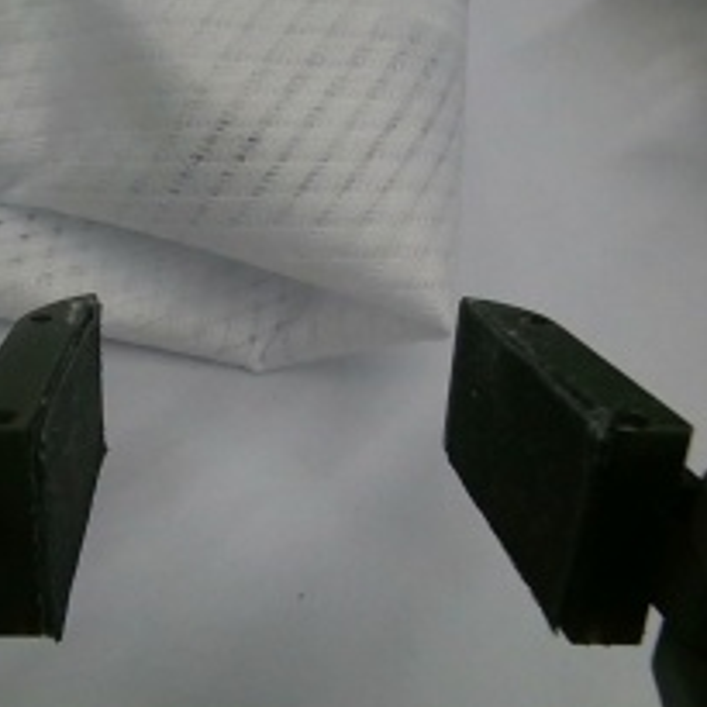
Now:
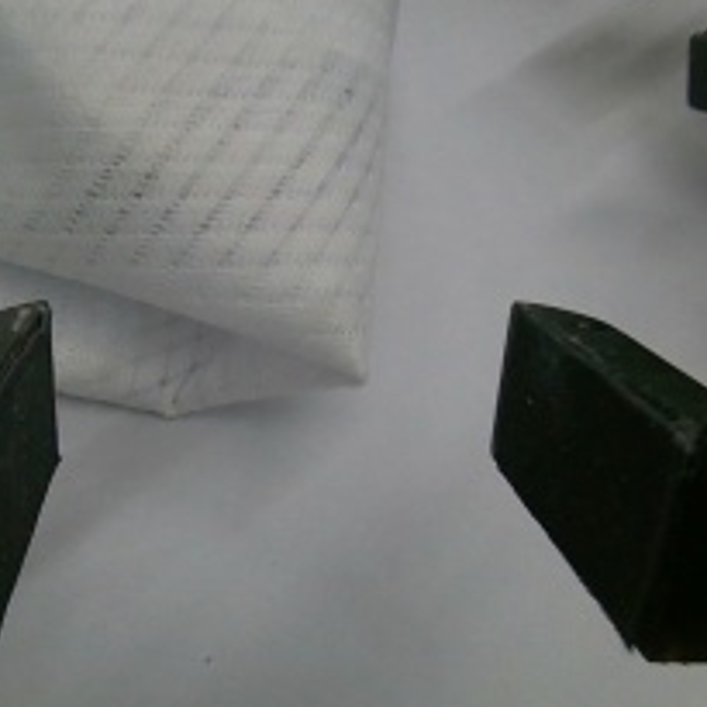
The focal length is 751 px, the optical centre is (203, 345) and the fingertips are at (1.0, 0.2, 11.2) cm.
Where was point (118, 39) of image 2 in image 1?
[222, 11]
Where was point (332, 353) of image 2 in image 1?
[419, 307]
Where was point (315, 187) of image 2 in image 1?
[404, 152]
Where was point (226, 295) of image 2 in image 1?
[320, 253]
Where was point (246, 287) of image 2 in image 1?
[341, 245]
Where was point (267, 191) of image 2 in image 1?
[361, 155]
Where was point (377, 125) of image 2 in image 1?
[458, 93]
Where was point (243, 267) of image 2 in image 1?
[338, 226]
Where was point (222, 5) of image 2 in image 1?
out of view
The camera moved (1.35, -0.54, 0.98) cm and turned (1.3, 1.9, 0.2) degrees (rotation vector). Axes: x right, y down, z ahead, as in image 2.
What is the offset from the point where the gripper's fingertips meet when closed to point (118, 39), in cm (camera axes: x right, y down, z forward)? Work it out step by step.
In image 1: (222, 11)
Lens distortion: small
With the camera's turn undone = (222, 11) rotated by (-1.3, -1.9, -0.2) degrees = (196, 31)
Parallax in x = 196 - 118 = 78 px
Pixels from centre = 196 - 203 = -7 px
Depth = (focal length * move right - pixels from centre * move ahead) / parallax = (751 * 1.35 - (-7) * 0.98) / 78 = (1013.85 - (-6.86)) / 78 = 1020.71 / 78 = 13.1 cm
Right of the camera = (x - centre x) * depth / focal length = (118 - 203) * 13.1 / 751 = -1.5 cm
Down from the camera = (y - centre y) * depth / focal length = (39 - 345) * 13.1 / 751 = -5.3 cm
From the fingertips = (right, down, depth) - fingertips = (-1.5, -5.3, 13.1) - (1.0, 0.2, 11.2) = (-2.5, -5.5, 1.9) cm
Is that point where the fingertips would close? no
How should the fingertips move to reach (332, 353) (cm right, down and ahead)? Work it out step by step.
In image 1: (419, 307)
Lens distortion: small
With the camera's turn undone = (419, 307) rotated by (-1.3, -1.9, -0.2) degrees = (392, 324)
Parallax in x = 392 - 332 = 60 px
Pixels from centre = 392 - 203 = 189 px
Depth = (focal length * move right - pixels from centre * move ahead) / parallax = (751 * 1.35 - 189 * 0.98) / 60 = (1013.85 - 185.22) / 60 = 828.63 / 60 = 13.8 cm
Right of the camera = (x - centre x) * depth / focal length = (332 - 203) * 13.8 / 751 = 2.4 cm
Down from the camera = (y - centre y) * depth / focal length = (353 - 345) * 13.8 / 751 = 0.1 cm
From the fingertips = (right, down, depth) - fingertips = (2.4, 0.1, 13.8) - (1.0, 0.2, 11.2) = (1.4, -0.1, 2.6) cm
Is that point where the fingertips would close? no
